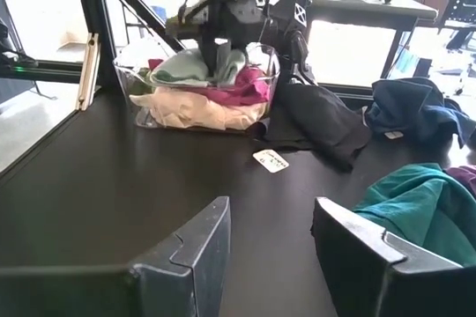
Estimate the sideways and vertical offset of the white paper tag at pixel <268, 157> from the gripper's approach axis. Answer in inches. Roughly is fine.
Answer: 1 inch right, then 4 inches down.
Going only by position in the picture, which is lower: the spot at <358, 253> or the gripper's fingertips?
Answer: In the picture, the spot at <358, 253> appears lower than the gripper's fingertips.
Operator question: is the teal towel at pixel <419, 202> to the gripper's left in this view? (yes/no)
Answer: No.
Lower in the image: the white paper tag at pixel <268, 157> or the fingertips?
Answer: In the image, the fingertips appear lower than the white paper tag at pixel <268, 157>.
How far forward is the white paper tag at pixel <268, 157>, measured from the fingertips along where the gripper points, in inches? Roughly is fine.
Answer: 13 inches.
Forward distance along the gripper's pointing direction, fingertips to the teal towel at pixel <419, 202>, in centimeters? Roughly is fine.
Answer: 16 centimeters.
